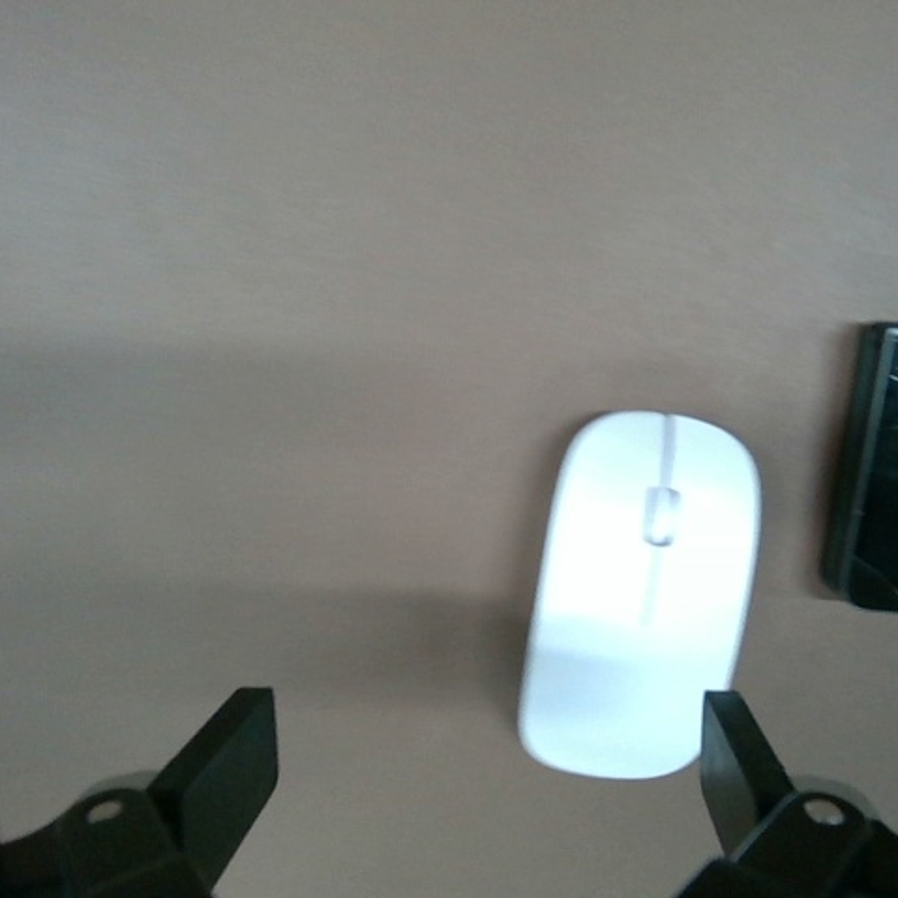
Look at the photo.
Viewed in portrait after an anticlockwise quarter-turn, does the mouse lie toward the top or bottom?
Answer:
top
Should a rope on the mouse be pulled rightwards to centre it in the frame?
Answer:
no
